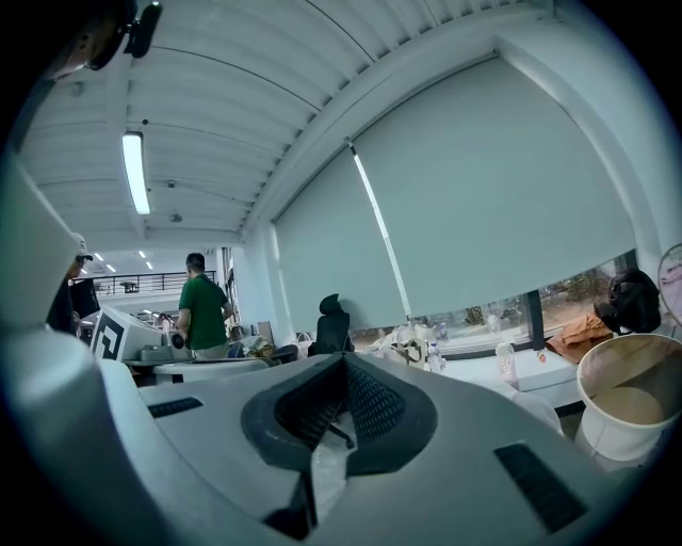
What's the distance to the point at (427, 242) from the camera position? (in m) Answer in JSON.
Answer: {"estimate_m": 1.029}
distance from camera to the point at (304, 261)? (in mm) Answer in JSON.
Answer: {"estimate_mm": 1967}
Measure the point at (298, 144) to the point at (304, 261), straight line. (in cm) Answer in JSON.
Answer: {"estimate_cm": 140.9}
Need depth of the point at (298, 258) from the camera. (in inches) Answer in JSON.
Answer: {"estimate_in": 80.3}
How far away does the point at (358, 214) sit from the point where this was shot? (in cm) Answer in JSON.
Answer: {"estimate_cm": 140.4}
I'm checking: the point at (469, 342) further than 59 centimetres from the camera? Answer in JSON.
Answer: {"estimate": true}
